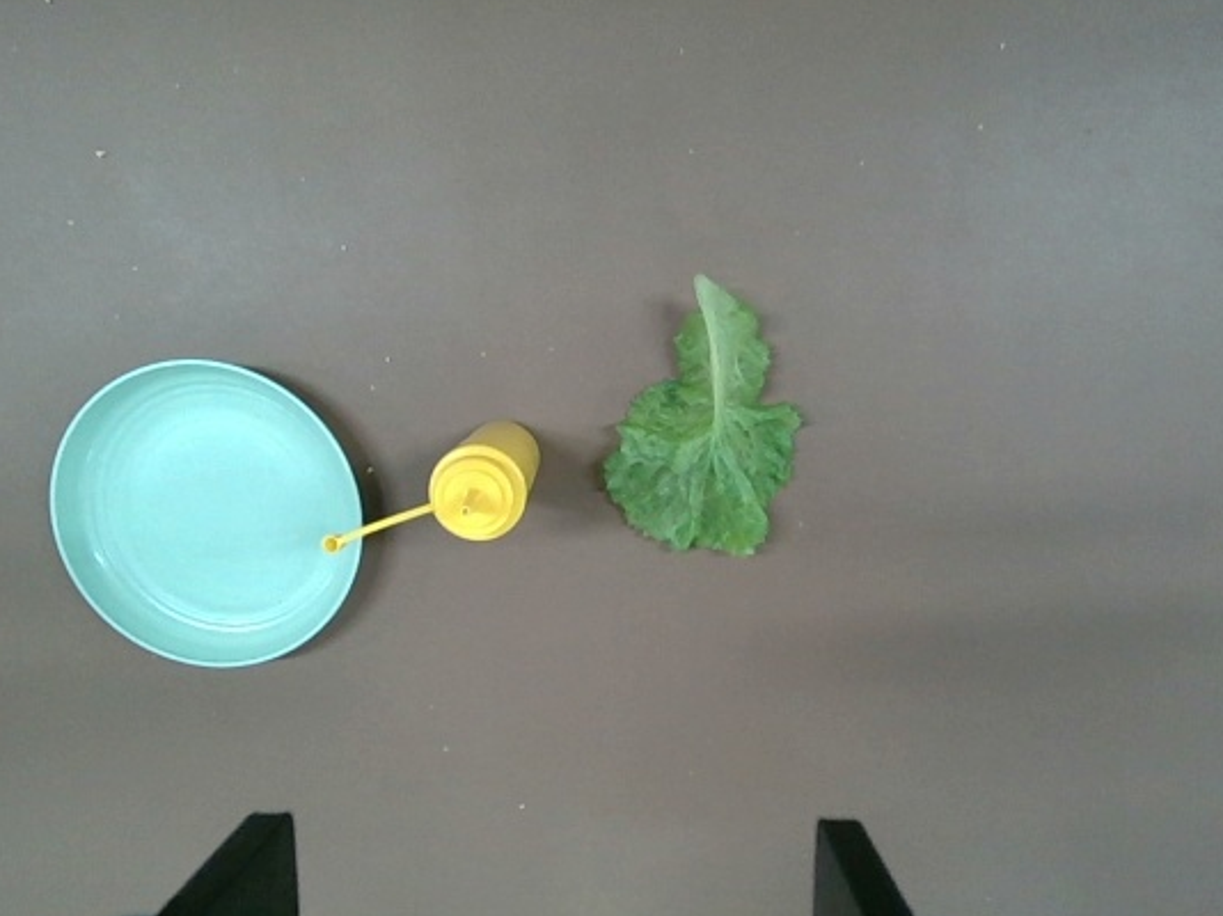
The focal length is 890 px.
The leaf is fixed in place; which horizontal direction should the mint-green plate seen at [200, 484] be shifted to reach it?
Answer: Right
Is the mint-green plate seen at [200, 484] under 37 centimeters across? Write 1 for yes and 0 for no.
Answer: 1
